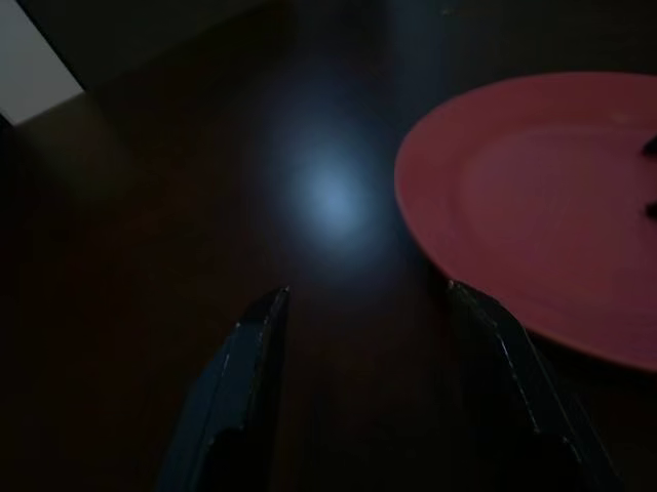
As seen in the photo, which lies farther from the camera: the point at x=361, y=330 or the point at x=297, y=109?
the point at x=297, y=109
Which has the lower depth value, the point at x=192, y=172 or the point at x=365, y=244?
Pretty sure it's the point at x=365, y=244.
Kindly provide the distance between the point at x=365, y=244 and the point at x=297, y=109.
Somewhere around 16.4 cm.
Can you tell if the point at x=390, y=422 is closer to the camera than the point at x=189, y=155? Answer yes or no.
Yes.
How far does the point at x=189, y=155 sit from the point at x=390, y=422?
That's roughly 25.8 cm.
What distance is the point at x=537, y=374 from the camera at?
Approximately 7.2 cm.
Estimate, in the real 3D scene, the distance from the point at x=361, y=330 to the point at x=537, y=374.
Around 11.6 cm.
